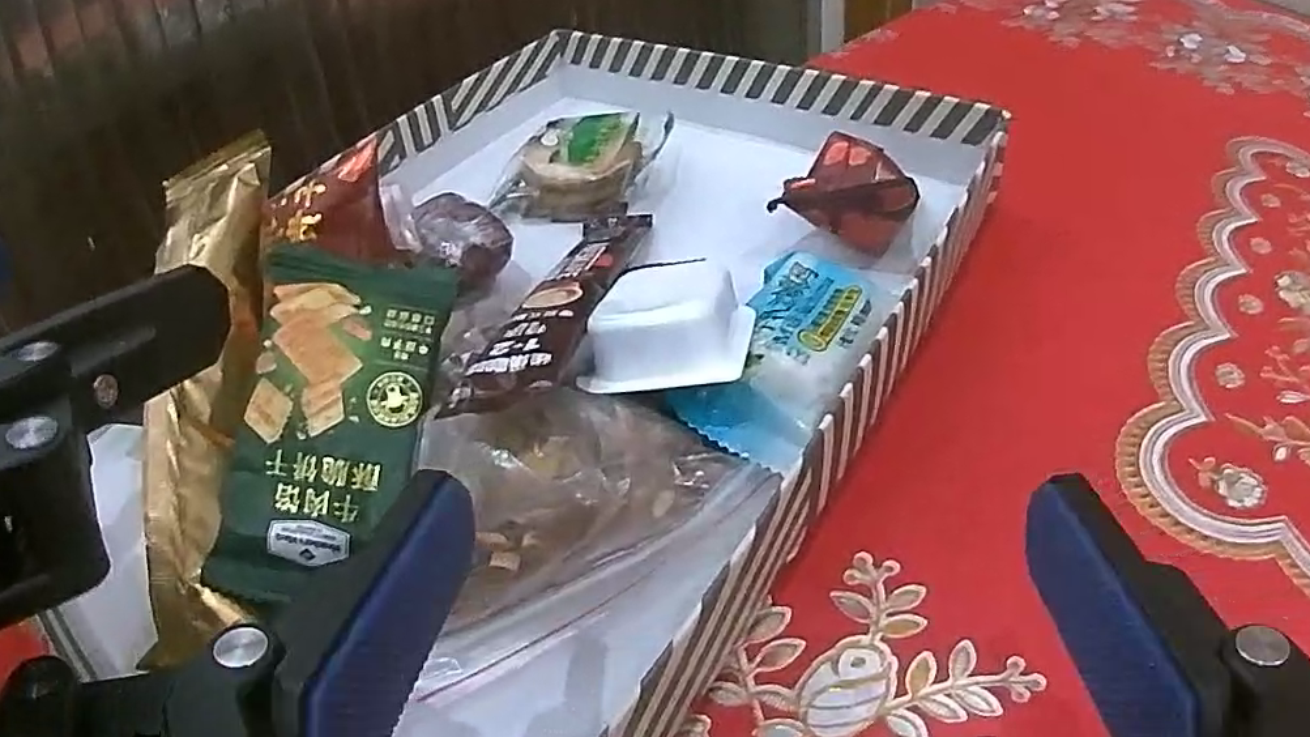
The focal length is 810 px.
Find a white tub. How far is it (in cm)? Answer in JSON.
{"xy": [666, 331], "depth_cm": 18.8}
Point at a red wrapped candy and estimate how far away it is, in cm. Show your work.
Pixel: (856, 194)
Edges: (809, 170), (908, 220)
Size in pixels = √((908 - 809)² + (220 - 170)²) = 111 px
Actual size ≈ 3.6 cm
Distance = focal length · actual size / size in pixels = 810 · 3.6 / 111 = 26.3 cm
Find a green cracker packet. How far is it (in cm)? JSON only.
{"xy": [327, 409], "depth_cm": 17.4}
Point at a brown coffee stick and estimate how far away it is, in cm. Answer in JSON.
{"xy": [549, 324], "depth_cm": 19.0}
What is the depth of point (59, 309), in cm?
32.2
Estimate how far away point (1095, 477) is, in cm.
20.1
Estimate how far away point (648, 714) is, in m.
0.13
